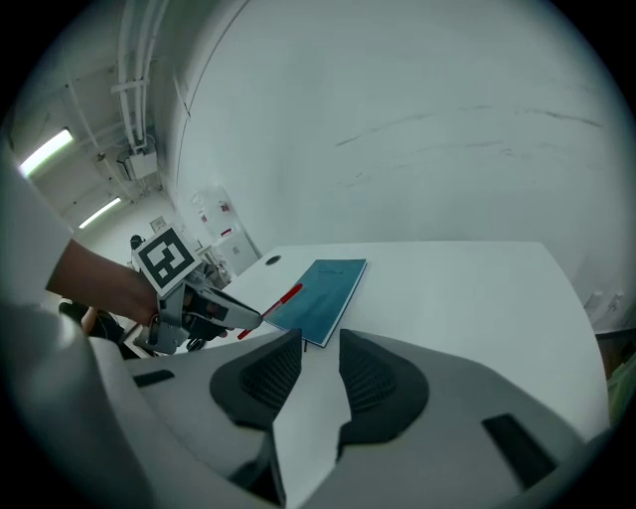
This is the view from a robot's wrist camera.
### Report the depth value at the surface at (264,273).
19.2 in

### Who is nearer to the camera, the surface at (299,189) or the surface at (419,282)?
The surface at (419,282)

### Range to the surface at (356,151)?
18.4 in

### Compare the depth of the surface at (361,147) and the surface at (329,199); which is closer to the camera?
The surface at (361,147)

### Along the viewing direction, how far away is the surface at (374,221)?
22.7 in

